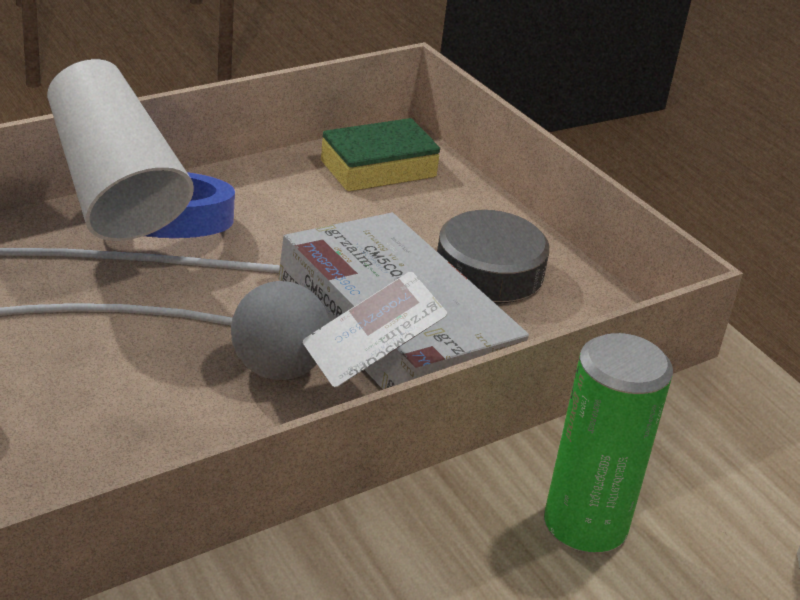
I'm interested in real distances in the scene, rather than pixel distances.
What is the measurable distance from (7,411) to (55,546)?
176mm

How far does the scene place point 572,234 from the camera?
3.648 ft

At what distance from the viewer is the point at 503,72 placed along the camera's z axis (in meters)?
2.617

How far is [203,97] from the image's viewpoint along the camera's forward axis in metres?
1.118

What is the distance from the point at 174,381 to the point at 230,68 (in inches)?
77.13

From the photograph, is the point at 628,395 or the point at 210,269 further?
the point at 210,269

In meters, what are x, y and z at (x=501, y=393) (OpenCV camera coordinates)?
(0.065, 0.060, 0.884)

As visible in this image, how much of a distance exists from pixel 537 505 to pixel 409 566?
101mm

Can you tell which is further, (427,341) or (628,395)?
(427,341)

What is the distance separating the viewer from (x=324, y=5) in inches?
124.77

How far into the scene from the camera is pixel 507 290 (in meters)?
1.025

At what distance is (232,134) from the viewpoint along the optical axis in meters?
1.155

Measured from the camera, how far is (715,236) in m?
2.512

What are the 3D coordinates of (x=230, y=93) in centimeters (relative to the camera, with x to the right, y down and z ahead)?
(-14.0, -17.0, 113.1)

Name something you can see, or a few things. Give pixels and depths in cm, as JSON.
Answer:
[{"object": "sponge", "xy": [379, 154], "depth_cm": 114.1}, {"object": "can", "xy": [606, 441], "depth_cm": 77.9}]

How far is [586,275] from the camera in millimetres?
1079

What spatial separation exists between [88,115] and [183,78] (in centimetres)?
188.9
